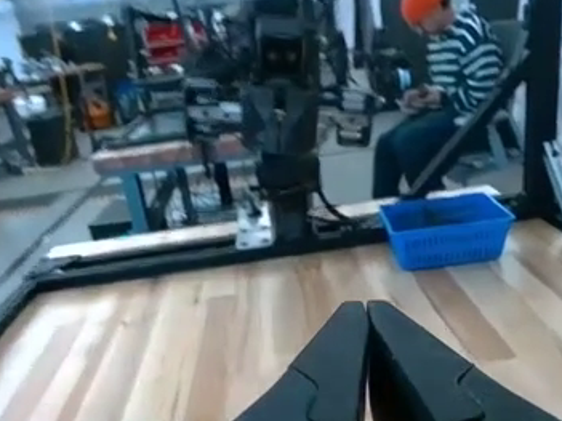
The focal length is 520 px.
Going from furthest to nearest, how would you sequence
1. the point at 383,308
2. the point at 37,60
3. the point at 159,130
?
the point at 37,60 > the point at 159,130 > the point at 383,308

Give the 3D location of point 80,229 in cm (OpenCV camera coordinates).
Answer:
(-137.9, 13.8, 371.2)

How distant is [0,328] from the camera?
0.635 meters

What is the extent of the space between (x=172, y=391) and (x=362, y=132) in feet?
1.013

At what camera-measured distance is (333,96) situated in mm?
514

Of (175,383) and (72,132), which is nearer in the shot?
(175,383)

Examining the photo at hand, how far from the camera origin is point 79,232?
12.071 feet

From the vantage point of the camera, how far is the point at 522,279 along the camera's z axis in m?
0.572

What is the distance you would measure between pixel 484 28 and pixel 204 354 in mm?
2101

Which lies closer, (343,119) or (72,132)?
(343,119)

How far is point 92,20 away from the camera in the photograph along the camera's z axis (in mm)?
4691

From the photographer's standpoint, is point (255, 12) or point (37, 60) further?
point (37, 60)

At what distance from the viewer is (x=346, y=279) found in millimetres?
640

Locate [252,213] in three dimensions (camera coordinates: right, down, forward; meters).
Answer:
(-0.045, 0.006, 0.853)

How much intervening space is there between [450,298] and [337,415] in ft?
1.748

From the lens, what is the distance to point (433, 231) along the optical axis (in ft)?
1.983

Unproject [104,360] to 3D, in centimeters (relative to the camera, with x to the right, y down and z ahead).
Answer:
(-18.2, 15.7, 54.7)

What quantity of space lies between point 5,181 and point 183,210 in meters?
3.397

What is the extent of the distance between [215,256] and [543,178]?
0.475m

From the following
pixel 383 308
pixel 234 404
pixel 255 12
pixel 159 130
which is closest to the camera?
pixel 383 308

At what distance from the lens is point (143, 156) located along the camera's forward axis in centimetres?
174.2

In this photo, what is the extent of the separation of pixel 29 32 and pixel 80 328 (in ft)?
15.728

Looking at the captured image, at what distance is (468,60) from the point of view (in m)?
2.148
